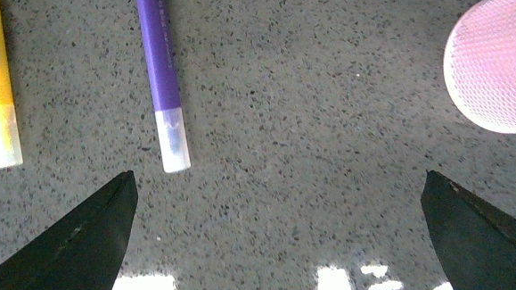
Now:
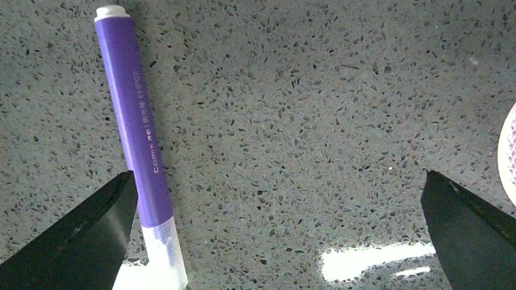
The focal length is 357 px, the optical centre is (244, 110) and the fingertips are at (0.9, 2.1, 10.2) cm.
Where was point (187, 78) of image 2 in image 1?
out of view
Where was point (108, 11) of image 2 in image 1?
out of view
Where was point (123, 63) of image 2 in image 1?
out of view
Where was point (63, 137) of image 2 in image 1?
[95, 43]
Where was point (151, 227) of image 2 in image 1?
[162, 111]
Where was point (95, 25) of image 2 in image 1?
out of view
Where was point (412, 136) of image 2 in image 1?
[375, 49]
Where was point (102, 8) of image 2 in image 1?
out of view
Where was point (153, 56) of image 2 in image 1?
out of view
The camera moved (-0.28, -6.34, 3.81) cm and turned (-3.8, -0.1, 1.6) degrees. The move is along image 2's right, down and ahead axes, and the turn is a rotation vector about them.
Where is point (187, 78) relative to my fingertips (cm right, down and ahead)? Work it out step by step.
In image 1: out of view, so can't triangulate
Estimated depth: about 16.3 cm
Right of the camera = (x - centre x) * depth / focal length = (187 - 244) * 16.3 / 357 = -2.6 cm
Down from the camera = (y - centre y) * depth / focal length = (78 - 110) * 16.3 / 357 = -1.5 cm
From the fingertips = (right, down, depth) - fingertips = (-2.6, -1.5, 16.3) - (0.9, 2.1, 10.2) = (-3.5, -3.6, 6.1) cm
Between the fingers? no
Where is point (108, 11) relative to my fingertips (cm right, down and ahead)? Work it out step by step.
In image 1: out of view, so can't triangulate
Estimated depth: about 14.9 cm
Right of the camera = (x - centre x) * depth / focal length = (108 - 244) * 14.9 / 357 = -5.7 cm
Down from the camera = (y - centre y) * depth / focal length = (11 - 110) * 14.9 / 357 = -4.1 cm
From the fingertips = (right, down, depth) - fingertips = (-5.7, -4.1, 14.9) - (0.9, 2.1, 10.2) = (-6.6, -6.2, 4.7) cm
Between the fingers? no
